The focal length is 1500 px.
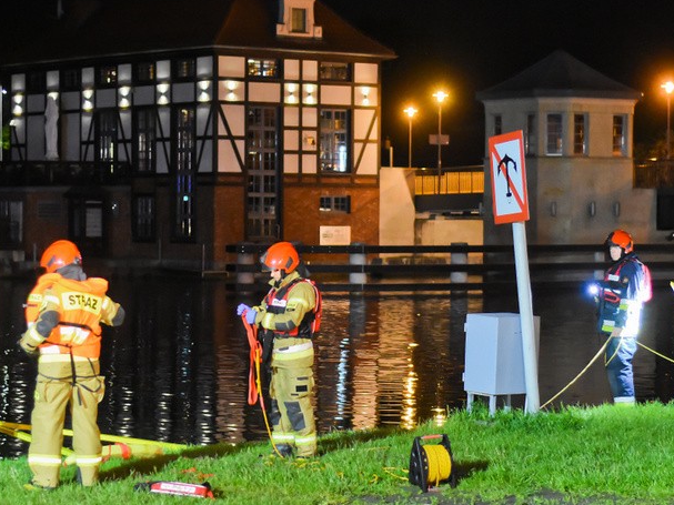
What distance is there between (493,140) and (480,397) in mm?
4182

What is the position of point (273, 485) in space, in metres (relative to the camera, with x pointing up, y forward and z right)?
(-1.64, 10.49, -0.44)

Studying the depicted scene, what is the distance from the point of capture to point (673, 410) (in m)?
14.3

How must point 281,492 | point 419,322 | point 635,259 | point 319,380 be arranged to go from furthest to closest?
point 419,322 > point 319,380 > point 635,259 > point 281,492

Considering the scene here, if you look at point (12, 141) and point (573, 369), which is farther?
point (12, 141)

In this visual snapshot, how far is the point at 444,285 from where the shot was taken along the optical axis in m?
38.3

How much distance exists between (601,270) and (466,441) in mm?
28801

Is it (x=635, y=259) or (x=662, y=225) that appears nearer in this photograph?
(x=635, y=259)

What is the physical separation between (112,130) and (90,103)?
4.73 feet

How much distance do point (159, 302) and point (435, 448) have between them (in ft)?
77.3

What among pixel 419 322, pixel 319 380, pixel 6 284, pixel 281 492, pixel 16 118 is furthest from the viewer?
pixel 16 118

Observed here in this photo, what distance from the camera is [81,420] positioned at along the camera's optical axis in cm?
1065

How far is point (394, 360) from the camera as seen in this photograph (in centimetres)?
2151

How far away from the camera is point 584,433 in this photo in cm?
1252

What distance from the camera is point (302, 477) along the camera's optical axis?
10695 mm

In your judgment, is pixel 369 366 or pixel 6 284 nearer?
pixel 369 366

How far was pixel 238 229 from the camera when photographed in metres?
50.0

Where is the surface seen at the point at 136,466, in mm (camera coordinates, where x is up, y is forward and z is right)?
(-1657, 11533, -1554)

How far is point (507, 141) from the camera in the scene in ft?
43.9

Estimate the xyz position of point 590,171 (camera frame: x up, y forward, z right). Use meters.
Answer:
(2.42, 44.84, 7.56)

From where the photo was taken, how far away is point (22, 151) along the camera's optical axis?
193ft

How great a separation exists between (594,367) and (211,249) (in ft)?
96.3

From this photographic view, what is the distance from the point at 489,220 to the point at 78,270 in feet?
119
